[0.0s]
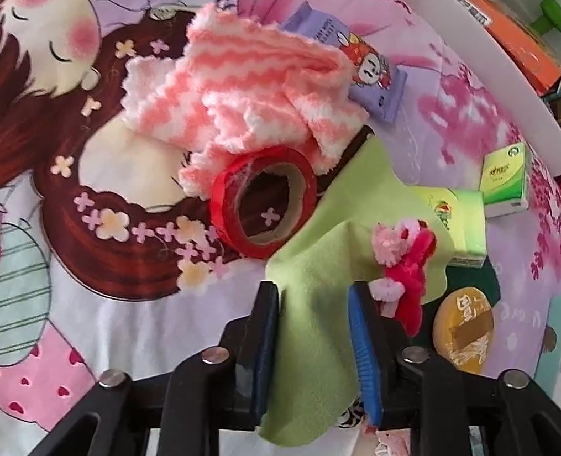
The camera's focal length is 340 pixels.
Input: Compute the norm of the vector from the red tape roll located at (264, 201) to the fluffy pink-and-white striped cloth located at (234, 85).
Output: 2.5 inches.
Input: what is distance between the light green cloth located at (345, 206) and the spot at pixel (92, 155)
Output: 5.5 inches.
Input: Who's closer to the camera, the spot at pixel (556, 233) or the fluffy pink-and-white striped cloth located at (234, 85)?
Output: The fluffy pink-and-white striped cloth located at (234, 85).
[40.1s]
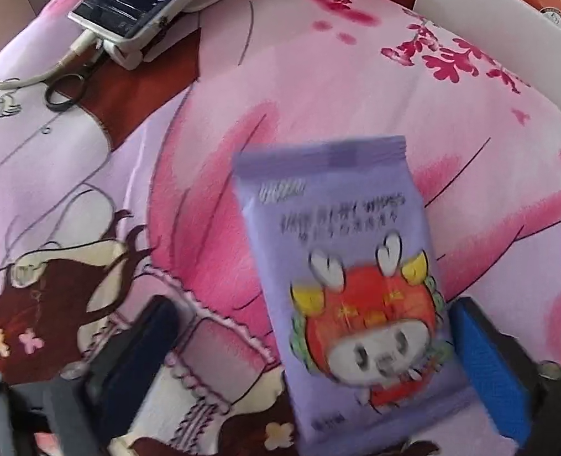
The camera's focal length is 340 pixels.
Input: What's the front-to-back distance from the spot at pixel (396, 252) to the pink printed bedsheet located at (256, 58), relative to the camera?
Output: 1.9 inches.
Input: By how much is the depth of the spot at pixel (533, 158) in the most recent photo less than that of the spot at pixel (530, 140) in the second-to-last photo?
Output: 8.6 inches.
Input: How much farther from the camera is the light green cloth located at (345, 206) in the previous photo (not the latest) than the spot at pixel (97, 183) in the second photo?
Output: 2.6 inches.
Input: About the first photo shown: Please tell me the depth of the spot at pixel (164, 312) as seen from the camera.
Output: 6.0 inches.
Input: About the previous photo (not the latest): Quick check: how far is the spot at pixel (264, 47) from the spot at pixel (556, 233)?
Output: 15.5 inches.
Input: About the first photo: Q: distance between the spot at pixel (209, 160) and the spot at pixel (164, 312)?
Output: 3.0 inches.
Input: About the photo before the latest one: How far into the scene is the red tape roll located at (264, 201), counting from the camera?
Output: 7.3 inches.
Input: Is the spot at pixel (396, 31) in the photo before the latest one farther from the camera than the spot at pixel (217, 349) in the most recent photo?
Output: Yes.
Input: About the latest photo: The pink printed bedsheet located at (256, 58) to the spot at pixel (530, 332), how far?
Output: 6.7 inches.
